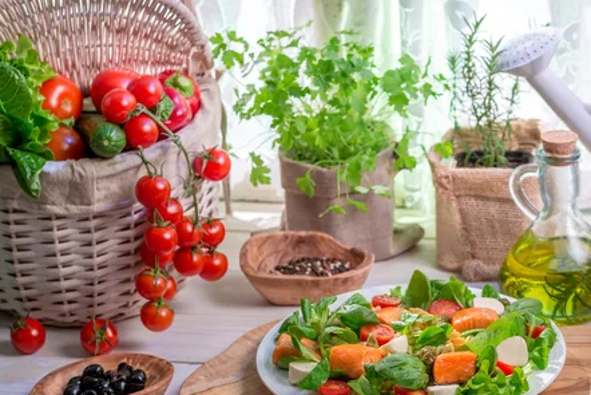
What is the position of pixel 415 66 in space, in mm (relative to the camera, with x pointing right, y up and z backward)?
(173, 189, -1491)

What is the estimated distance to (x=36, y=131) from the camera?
4.18 ft

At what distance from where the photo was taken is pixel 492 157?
5.05 feet

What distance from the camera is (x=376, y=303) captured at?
4.24 ft

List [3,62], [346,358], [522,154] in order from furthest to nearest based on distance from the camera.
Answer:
1. [522,154]
2. [3,62]
3. [346,358]

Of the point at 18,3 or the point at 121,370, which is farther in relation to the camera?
the point at 18,3

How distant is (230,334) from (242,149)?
53 centimetres

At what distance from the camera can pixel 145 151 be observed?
133 centimetres

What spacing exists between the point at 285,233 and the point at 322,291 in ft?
0.45

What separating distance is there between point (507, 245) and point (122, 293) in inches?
22.0

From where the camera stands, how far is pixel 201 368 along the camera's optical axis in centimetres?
126

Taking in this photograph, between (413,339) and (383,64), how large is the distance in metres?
0.69

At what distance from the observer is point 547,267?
133cm

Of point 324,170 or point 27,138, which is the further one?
point 324,170

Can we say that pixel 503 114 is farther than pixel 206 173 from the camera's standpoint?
Yes

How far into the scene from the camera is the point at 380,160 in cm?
154

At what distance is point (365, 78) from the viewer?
151cm

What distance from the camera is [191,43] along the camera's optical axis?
152 centimetres

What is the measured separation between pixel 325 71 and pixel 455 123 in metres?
0.23

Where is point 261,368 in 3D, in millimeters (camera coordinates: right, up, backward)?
(-39, -196, -1186)

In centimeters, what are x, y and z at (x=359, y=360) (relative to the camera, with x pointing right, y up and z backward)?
(7, -18, -111)

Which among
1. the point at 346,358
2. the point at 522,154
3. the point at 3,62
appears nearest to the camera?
the point at 346,358

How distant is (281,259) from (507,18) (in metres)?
0.55
